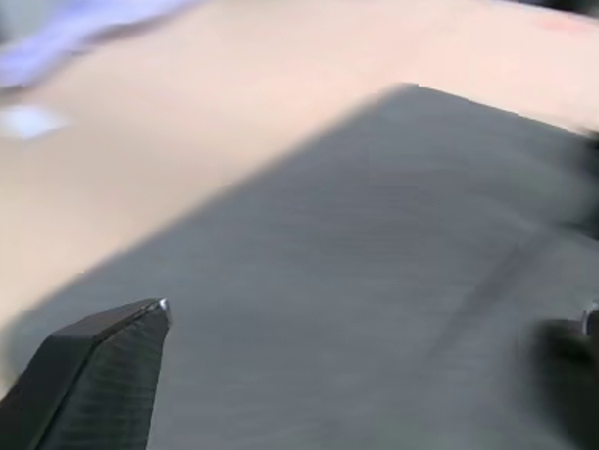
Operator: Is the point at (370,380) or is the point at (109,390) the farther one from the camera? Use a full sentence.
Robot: Between the point at (370,380) and the point at (109,390), the one lying at greater depth is the point at (370,380).
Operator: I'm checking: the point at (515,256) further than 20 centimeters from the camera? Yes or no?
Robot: Yes.
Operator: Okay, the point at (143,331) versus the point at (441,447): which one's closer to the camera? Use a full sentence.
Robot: Between the point at (143,331) and the point at (441,447), the one more in the foreground is the point at (143,331).
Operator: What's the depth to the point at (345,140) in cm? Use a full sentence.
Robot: The point at (345,140) has a depth from the camera of 44.7 centimeters.
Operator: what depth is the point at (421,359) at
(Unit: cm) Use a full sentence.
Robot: Looking through the camera, the point at (421,359) is about 28.9 centimeters away.
